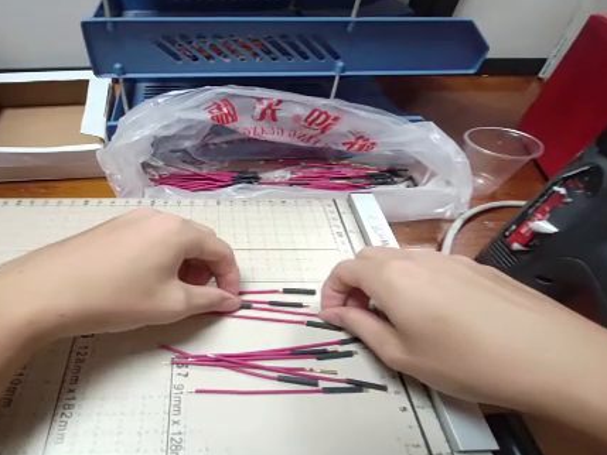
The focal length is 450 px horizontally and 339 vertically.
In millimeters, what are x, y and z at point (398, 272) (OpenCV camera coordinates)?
(40, 26, 207)

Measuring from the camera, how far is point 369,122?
1.387ft

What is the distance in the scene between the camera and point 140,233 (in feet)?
0.631

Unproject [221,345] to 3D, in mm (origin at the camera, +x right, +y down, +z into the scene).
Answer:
(-45, 85, 239)

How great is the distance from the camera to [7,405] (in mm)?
193

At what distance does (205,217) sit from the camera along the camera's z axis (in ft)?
1.064

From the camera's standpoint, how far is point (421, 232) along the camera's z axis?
42.2 cm

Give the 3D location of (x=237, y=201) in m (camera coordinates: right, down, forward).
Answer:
(-0.053, -0.027, 0.346)

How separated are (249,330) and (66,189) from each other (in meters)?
0.275

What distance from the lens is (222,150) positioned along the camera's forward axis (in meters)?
0.455

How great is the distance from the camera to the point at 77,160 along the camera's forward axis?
0.386 metres

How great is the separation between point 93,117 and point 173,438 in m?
0.382

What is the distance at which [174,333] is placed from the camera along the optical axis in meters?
0.240

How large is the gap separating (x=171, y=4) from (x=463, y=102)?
0.432 m

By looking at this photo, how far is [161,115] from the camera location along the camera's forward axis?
0.349m
